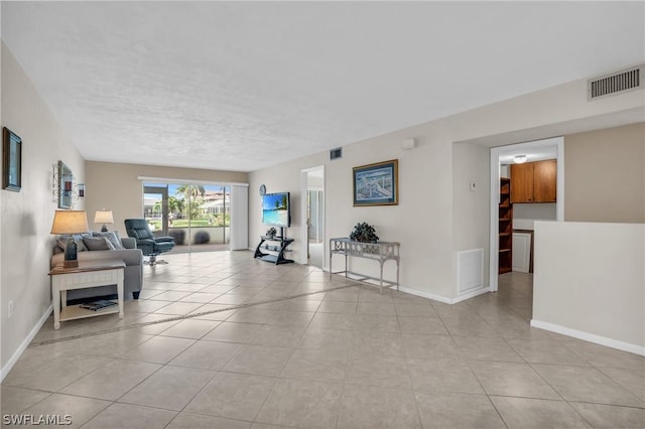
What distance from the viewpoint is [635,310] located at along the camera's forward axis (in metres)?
2.51

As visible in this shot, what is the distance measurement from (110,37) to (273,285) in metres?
3.66

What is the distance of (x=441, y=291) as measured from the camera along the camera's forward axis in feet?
12.8

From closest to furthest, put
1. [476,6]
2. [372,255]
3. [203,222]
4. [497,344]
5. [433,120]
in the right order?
1. [476,6]
2. [497,344]
3. [433,120]
4. [372,255]
5. [203,222]

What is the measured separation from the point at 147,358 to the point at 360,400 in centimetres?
173

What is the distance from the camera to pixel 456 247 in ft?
12.6

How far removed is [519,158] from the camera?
16.6 feet

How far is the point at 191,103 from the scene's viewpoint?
3311mm

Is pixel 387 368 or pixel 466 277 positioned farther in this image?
pixel 466 277

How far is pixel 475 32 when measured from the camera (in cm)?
205

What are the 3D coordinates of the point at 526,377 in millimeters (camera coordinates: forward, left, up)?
(2135, -1453, -1159)

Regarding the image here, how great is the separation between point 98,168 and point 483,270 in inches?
331

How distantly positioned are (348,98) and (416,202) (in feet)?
5.93

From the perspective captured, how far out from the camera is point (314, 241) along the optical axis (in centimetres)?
1082

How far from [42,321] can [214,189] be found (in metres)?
6.26

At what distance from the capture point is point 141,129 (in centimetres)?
437

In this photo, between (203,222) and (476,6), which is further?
(203,222)

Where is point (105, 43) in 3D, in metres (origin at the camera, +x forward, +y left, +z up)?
(2.15, 1.56, 1.22)

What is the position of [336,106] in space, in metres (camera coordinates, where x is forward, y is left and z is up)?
(3.47, -0.16, 1.26)

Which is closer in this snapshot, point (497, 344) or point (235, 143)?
point (497, 344)

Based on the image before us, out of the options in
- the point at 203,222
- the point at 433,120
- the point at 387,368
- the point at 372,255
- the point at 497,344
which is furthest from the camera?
the point at 203,222

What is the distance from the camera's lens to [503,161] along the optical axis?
5738 mm

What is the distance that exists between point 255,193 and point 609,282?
25.1 ft
